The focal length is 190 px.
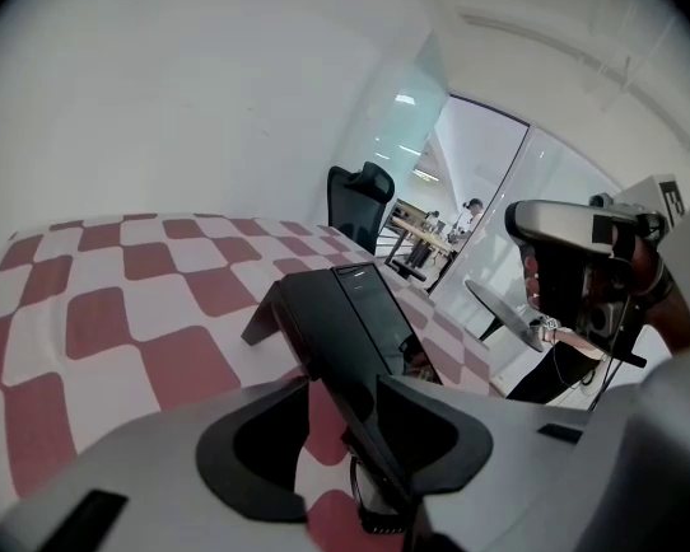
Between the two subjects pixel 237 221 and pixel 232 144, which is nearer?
pixel 237 221

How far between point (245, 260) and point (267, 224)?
0.191 metres

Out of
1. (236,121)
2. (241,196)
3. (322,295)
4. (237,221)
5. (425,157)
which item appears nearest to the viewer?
(322,295)

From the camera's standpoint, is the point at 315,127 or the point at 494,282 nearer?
the point at 315,127

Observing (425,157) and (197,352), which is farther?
(425,157)

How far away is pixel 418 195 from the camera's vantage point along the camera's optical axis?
303.1cm

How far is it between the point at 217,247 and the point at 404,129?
1.830m

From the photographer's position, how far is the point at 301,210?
4.152 feet

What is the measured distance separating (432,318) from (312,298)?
36.1 cm

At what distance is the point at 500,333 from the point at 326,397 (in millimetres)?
2027

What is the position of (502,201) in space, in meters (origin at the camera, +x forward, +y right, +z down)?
(1.477, 1.497, -0.720)

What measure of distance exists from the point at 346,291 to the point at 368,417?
8.6cm

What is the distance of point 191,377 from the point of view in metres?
0.112

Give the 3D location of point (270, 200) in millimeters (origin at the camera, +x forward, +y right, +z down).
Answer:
(1040, -433, -445)

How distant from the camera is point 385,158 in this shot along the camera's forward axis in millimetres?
1507

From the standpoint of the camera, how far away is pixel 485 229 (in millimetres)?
1618

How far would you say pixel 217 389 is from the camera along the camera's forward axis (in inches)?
4.53

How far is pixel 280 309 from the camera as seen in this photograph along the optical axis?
0.110 metres

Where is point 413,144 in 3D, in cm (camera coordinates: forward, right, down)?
(164.5, 67.5, -131.3)

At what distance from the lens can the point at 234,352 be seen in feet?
0.488

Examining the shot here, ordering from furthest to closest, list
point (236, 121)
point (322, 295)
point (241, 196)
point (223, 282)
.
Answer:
point (241, 196), point (236, 121), point (223, 282), point (322, 295)

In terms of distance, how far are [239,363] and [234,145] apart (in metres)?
0.970

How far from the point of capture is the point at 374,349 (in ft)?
0.440
